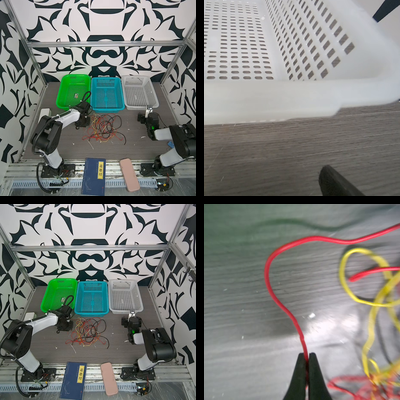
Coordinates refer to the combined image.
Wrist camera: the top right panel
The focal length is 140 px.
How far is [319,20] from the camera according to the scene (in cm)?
16.2

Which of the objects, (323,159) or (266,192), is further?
(323,159)

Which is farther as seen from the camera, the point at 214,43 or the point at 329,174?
the point at 214,43

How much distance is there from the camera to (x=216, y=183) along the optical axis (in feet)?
0.37

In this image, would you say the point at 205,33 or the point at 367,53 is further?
the point at 205,33

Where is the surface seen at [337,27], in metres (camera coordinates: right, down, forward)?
(0.029, -0.059, 0.144)

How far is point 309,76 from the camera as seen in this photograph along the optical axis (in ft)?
0.55

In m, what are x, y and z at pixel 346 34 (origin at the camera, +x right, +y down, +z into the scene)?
(0.034, -0.050, 0.138)

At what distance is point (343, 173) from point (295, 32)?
159 mm

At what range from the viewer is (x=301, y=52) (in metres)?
0.18

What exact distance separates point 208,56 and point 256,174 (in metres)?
0.15

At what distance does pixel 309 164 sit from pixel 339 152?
1.53 inches

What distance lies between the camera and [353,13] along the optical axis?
13.4 centimetres

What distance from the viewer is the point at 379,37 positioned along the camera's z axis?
0.12m

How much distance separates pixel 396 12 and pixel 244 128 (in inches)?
14.29

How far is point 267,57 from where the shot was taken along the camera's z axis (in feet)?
0.68

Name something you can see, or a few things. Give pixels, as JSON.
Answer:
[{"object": "white basket", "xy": [211, 102]}]

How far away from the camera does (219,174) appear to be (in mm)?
116
